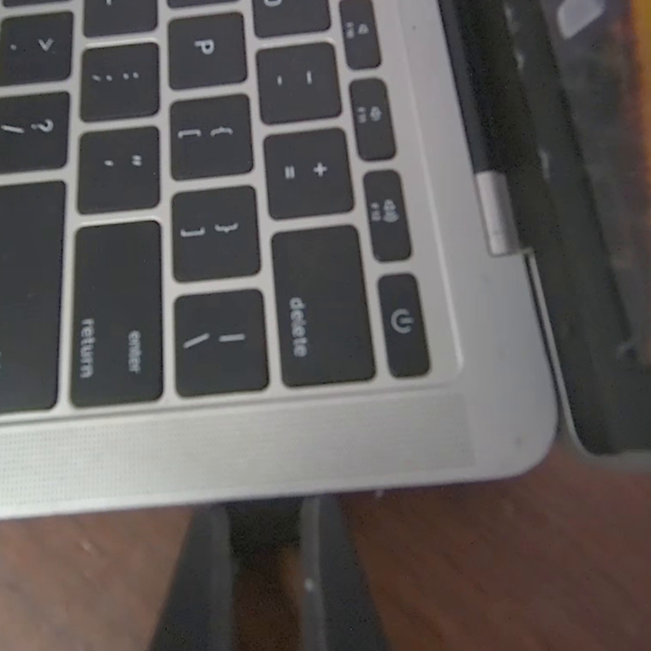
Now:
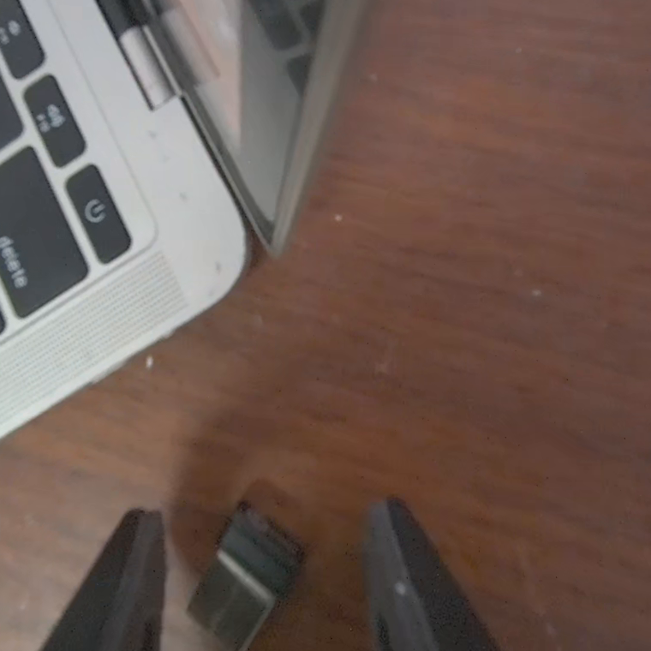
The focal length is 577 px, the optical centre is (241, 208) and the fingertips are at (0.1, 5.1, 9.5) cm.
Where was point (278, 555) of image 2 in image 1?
out of view
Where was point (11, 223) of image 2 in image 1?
[310, 288]
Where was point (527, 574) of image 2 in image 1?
out of view
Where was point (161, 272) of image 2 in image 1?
[454, 416]
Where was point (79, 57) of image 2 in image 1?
[430, 170]
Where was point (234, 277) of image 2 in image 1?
[533, 461]
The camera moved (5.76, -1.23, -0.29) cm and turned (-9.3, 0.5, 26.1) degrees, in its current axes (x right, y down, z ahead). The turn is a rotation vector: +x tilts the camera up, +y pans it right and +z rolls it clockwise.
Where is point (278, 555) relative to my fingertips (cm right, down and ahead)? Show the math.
Same point in image 1: out of view, so can't triangulate
Estimated depth ≈ 9.9 cm
Right of the camera ≈ 0.6 cm
Down from the camera ≈ 5.6 cm
Offset = (right, down, depth) − fingertips = (0.6, 5.6, 9.9) − (0.1, 5.1, 9.5) = (0.5, 0.5, 0.4) cm
Between the fingers? yes
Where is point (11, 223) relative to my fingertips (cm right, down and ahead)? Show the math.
Same point in image 1: (310, 288)
Lens distortion: small
With the camera's turn undone = (310, 288) rotated by (9.3, -0.5, -26.1) degrees = (312, 160)
Disparity in x = 312 − 11 = 301 px
Pixels from centre = 312 − 241 = 71 px
Depth = (focal length × move right − pixels from centre × move ahead) ÷ disparity = (577 × 5.76 − 71 × (-0.29)) ÷ 301 = (3323.52 − (-20.59)) ÷ 301 = 3344.11 ÷ 301 = 11.1 cm
Right of the camera = (x − centre x) × depth ÷ focal length = (11 − 241) × 11.1 ÷ 577 = -4.4 cm
Down from the camera = (y − centre y) × depth ÷ focal length = (223 − 208) × 11.1 ÷ 577 = 0.3 cm
Offset = (right, down, depth) − fingertips = (-4.4, 0.3, 11.1) − (0.1, 5.1, 9.5) = (-4.5, -4.8, 1.6) cm
Between the fingers? no
